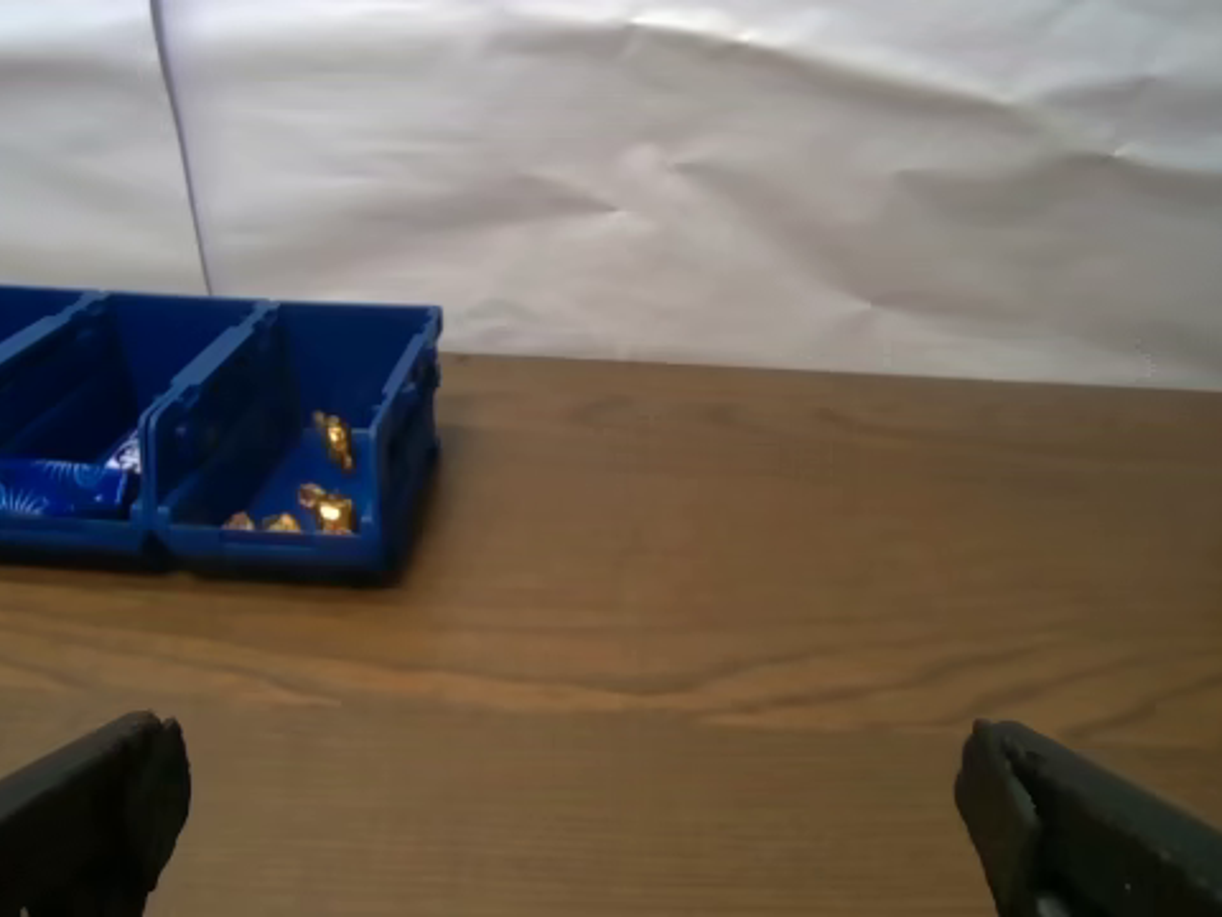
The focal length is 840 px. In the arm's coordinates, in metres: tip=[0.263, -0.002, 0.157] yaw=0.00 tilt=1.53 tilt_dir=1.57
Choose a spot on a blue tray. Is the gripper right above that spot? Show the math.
Blue tray: at (39, 370)
Where the gripper would land: below the image
Gap right in the image ≈ -0.274 m
Gap up in the image ≈ 0.306 m
Image right, in the arm's axes = (cos(yaw), sin(yaw)) = (cos(0.00), sin(0.00)) = (1.000, 0.000)
Image up, in the arm's axes = (-sin(yaw), cos(yaw)) = (0.000, 1.000)
Move = gap right × image right + gap up × image up = -0.274 × (1.000, 0.000) + 0.306 × (0.000, 1.000) = (-0.274, 0.306) m
Goal = tip + move = (0.263, -0.002) + (-0.274, 0.306) = (-0.011, 0.304) m
Length of the move = √((-0.274)² + 0.306²) = 0.411 m
Lined up (within 0.02 m)? 0.411 ≥ 0.02, so no
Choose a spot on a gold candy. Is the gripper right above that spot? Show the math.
Gold candy: at (334, 431)
Where the gripper would land: below the image
Gap right in the image ≈ -0.142 m
Gap up in the image ≈ 0.346 m
Image right, in the arm's axes = (cos(yaw), sin(yaw)) = (cos(0.00), sin(0.00)) = (1.000, 0.000)
Image up, in the arm's axes = (-sin(yaw), cos(yaw)) = (0.000, 1.000)
Move = gap right × image right + gap up × image up = -0.142 × (1.000, 0.000) + 0.346 × (0.000, 1.000) = (-0.142, 0.346) m
Goal = tip + move = (0.263, -0.002) + (-0.142, 0.346) = (0.121, 0.344) m
Length of the move = √((-0.142)² + 0.346²) = 0.374 m
Lined up (within 0.02 m)? 0.374 ≥ 0.02, so no
